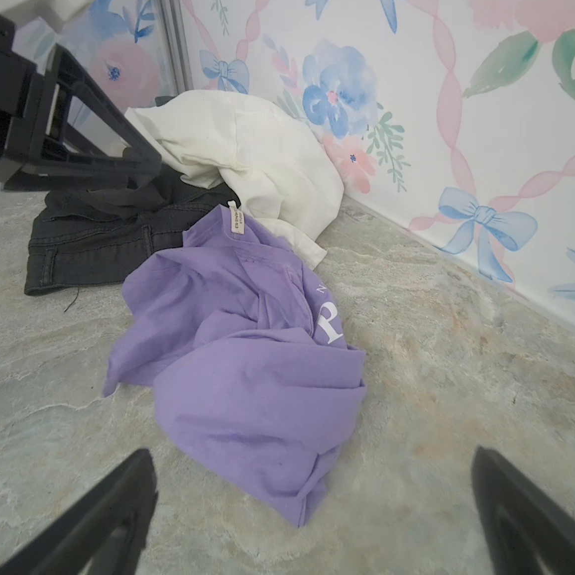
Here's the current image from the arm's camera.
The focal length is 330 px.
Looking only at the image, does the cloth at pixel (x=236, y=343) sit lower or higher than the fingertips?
The cloth at pixel (x=236, y=343) is higher in the image.
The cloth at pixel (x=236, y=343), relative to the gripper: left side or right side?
The cloth at pixel (x=236, y=343)? left.
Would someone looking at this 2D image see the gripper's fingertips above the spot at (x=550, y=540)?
Yes.
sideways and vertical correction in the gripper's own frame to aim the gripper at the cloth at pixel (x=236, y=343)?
It's 7.1 cm to the left and 10.9 cm down.
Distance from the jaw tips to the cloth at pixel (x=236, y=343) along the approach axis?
19.6 cm along the approach axis.
